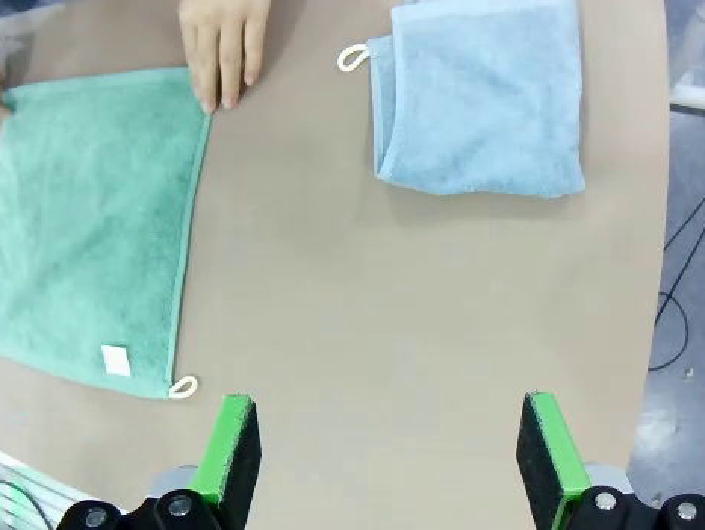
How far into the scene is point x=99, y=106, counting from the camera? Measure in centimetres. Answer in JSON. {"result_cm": 56.7}
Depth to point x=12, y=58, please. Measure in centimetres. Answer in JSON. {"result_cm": 62.5}
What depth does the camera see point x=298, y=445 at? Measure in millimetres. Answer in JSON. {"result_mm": 485}
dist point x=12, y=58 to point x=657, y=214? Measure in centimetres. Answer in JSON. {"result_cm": 79.9}
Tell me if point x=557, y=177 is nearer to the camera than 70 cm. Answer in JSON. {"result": true}
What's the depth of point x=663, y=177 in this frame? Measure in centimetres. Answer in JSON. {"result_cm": 41.5}
